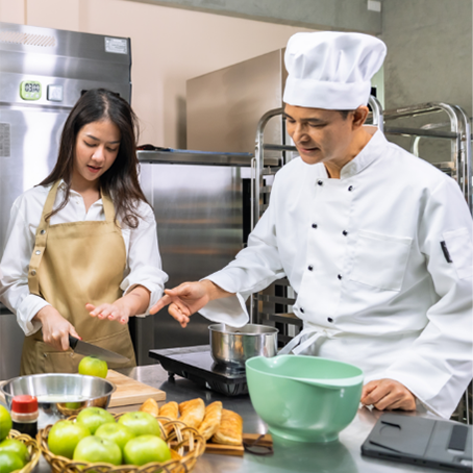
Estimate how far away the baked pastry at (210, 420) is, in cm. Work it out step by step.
Endpoints: (220, 401), (205, 440)
Actual size ≈ 7.3 cm
Size in the image = sqrt((220 - 205)^2 + (440 - 401)^2) = 42 px
Focal length ≈ 600 px
Distance = focal length * actual size / size in the image = 600 * 7.3 / 42 = 104.3 cm
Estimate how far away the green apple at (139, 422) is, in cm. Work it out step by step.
Endpoints: (117, 422), (158, 423)
Actual size ≈ 6.2 cm
Size in the image = sqrt((158 - 117)^2 + (423 - 422)^2) = 41 px
Distance = focal length * actual size / size in the image = 600 * 6.2 / 41 = 90.7 cm
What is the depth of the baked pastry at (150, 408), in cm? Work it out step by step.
Endpoints: (139, 407), (158, 415)
Actual size ≈ 3.8 cm
Size in the image = sqrt((158 - 139)^2 + (415 - 407)^2) = 21 px
Distance = focal length * actual size / size in the image = 600 * 3.8 / 21 = 108.6 cm
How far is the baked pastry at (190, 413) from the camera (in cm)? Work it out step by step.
Endpoints: (196, 398), (196, 428)
Actual size ≈ 5.5 cm
Size in the image = 428 - 398 = 30 px
Distance = focal length * actual size / size in the image = 600 * 5.5 / 30 = 110.0 cm
